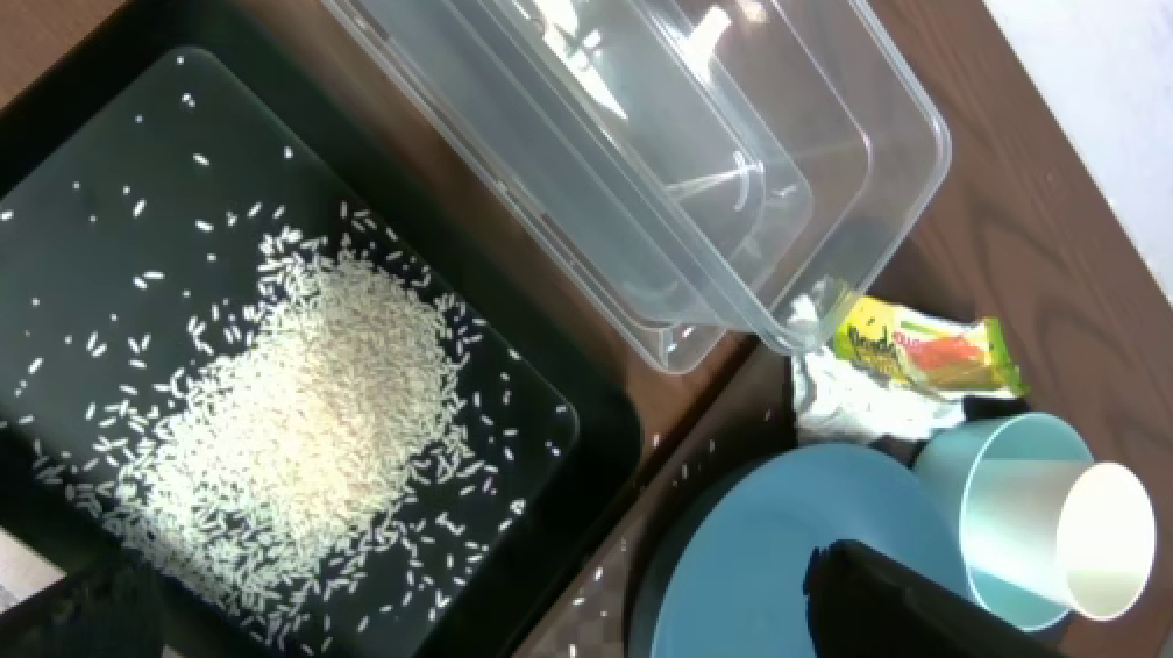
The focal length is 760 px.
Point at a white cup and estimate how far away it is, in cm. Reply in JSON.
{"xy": [1060, 515], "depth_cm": 36.2}
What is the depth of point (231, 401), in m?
0.305
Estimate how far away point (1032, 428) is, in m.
0.418
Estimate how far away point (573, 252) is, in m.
0.358
